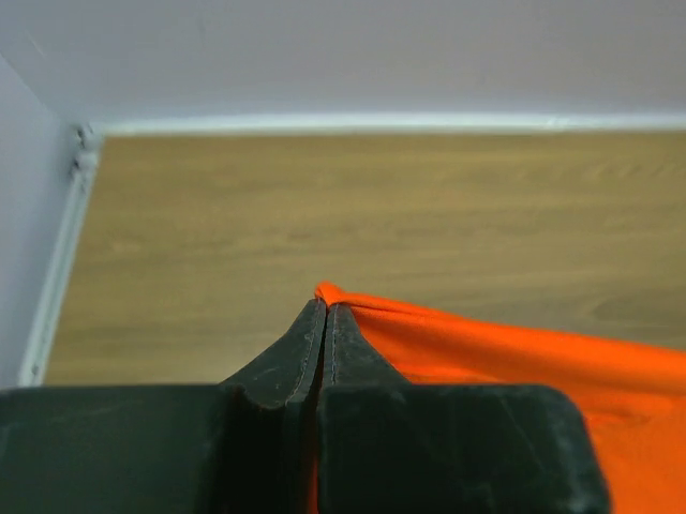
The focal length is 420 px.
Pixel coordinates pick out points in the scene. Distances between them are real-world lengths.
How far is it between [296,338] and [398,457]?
76 millimetres

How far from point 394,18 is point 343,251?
0.237 meters

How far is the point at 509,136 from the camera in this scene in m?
0.513

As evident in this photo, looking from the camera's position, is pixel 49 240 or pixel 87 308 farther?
pixel 49 240

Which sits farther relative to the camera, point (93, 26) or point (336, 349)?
point (93, 26)

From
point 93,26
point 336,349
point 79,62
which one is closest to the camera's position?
point 336,349

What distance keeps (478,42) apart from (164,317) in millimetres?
431

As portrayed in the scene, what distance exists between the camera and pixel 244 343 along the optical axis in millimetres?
414

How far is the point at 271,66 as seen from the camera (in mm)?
459

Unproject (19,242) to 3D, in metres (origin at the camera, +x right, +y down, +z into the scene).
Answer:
(-0.346, -0.022, 0.440)

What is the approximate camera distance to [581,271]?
1.459 feet

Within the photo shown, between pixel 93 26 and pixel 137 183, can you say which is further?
pixel 137 183

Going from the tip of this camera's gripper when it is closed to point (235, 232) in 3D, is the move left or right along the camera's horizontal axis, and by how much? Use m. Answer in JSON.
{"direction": "left", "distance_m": 0.116}

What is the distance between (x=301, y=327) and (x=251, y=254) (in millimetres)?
350

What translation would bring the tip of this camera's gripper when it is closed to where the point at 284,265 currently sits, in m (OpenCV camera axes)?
(-0.059, -0.014, 0.297)

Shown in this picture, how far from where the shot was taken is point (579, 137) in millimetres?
512

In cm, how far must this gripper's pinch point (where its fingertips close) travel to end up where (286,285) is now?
29.3

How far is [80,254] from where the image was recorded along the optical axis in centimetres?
45.0

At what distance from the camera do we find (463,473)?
0.030m

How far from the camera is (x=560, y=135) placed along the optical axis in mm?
514

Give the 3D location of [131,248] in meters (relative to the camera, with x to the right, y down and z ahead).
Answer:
(-0.233, -0.015, 0.453)

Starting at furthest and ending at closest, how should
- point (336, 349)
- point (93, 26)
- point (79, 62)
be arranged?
point (79, 62) → point (93, 26) → point (336, 349)

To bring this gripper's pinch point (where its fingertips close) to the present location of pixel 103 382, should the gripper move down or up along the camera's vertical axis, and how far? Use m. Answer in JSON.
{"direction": "down", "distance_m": 0.099}

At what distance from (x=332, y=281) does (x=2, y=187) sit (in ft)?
1.144

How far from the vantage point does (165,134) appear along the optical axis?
51.2cm

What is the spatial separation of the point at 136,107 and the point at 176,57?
0.101 m

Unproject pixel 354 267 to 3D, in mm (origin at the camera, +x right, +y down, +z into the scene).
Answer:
(9, 4, 445)
